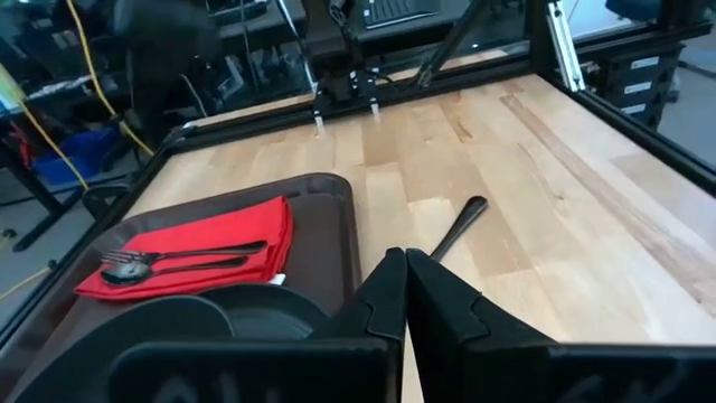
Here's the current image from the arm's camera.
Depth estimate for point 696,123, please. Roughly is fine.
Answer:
Approximately 1930 mm
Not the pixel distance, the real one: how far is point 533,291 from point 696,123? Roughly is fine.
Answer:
Approximately 2382 mm
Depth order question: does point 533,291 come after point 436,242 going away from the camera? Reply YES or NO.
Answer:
NO
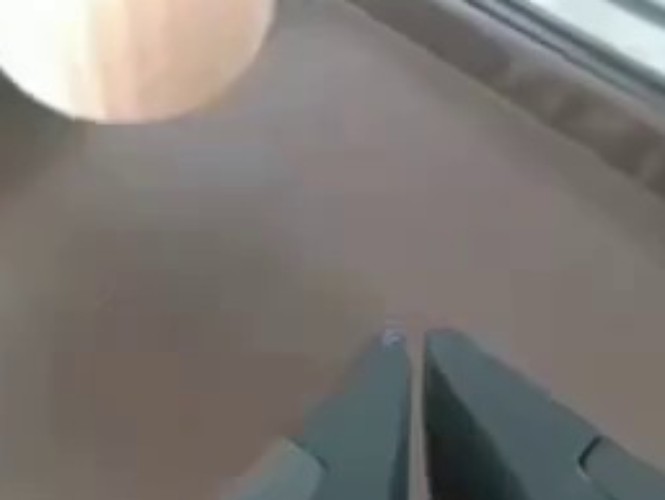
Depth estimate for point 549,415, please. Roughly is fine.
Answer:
Approximately 78 mm
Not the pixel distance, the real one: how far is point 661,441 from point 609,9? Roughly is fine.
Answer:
Approximately 1771 mm
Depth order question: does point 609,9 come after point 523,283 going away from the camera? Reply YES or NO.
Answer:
YES
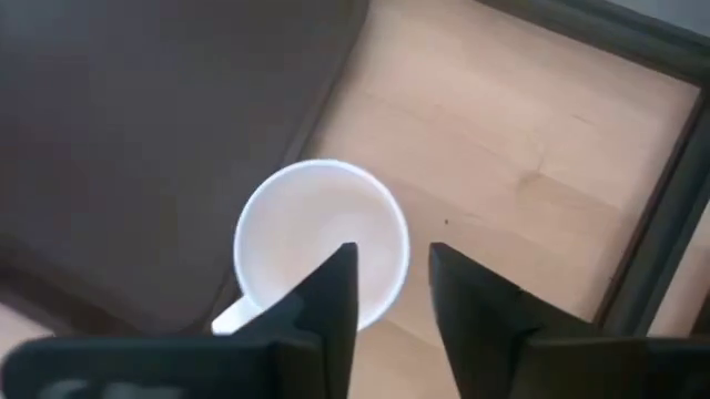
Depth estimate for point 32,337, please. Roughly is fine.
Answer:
Approximately 277 mm
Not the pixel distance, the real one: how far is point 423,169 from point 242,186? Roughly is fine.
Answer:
Approximately 134 mm
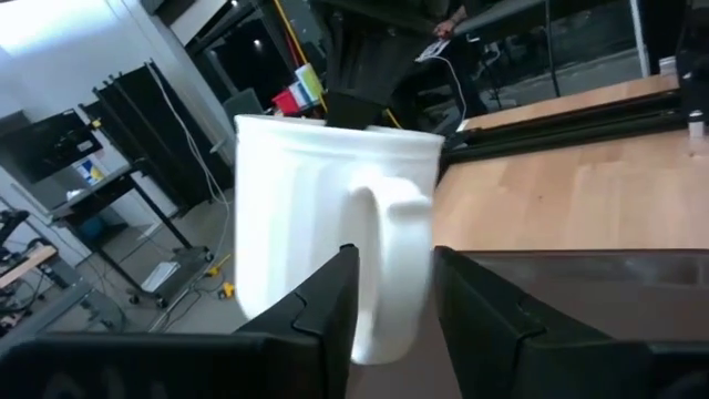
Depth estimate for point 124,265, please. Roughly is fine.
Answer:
Approximately 3640 mm
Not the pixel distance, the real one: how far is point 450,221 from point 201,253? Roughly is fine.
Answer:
Approximately 2956 mm
